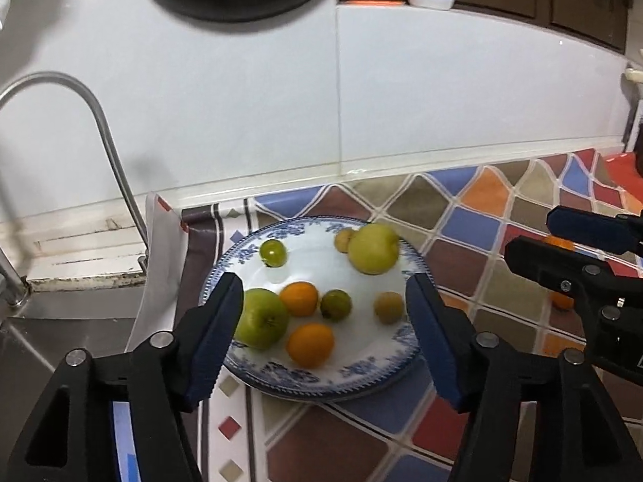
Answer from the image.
(1) Would it be a mistake to describe the yellow-green apple at 373,249 as being to the right of the green apple at 261,319 in this photo?
Solution: no
(2) In a left-right flipped copy of this picture, which side would the green apple at 261,319 be on relative to the yellow-green apple at 373,249, right or left?
Solution: right
